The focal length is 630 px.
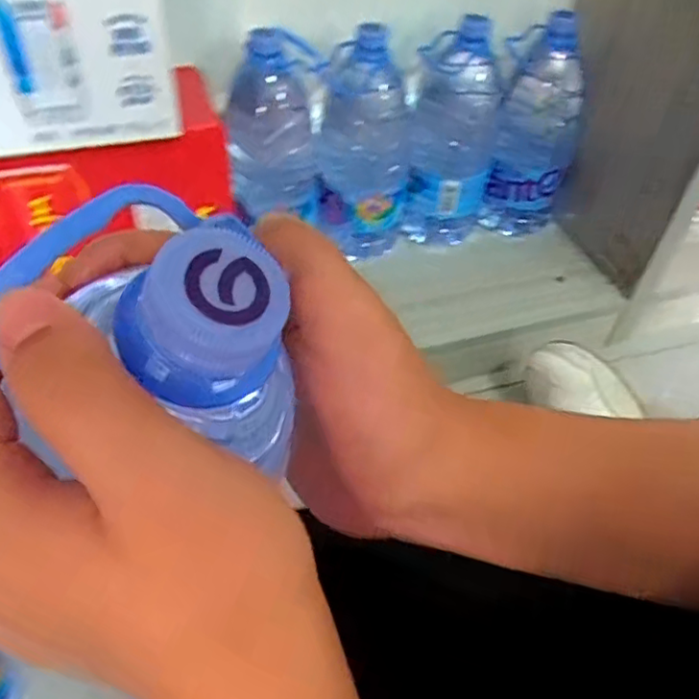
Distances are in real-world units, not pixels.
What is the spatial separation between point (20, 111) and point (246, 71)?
0.675ft

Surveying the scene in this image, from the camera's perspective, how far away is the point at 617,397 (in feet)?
1.953

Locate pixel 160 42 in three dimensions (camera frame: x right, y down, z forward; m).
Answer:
(-0.140, -0.227, 0.470)

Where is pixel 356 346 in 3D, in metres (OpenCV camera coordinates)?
(0.002, -0.001, 0.178)

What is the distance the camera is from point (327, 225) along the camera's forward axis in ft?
2.265

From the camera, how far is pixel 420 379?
0.614ft

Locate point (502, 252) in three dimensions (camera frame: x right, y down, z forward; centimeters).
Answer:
(18.3, -11.7, 75.9)

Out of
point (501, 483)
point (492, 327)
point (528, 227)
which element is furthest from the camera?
point (528, 227)

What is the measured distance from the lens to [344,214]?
0.681 m

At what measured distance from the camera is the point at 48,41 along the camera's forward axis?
1.461ft

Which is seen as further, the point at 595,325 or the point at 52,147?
the point at 595,325

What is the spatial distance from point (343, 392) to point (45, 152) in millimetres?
430

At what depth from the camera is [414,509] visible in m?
0.199

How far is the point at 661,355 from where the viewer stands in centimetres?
76.8

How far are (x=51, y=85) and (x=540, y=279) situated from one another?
51.9 centimetres

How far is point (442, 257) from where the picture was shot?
0.732 metres

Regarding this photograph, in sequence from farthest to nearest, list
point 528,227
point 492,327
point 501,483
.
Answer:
point 528,227
point 492,327
point 501,483

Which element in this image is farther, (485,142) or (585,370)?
(485,142)

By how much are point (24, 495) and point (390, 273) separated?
583 mm

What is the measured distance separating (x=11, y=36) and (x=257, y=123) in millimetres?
236

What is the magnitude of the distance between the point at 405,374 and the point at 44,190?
1.504ft

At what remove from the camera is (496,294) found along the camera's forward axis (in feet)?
2.324
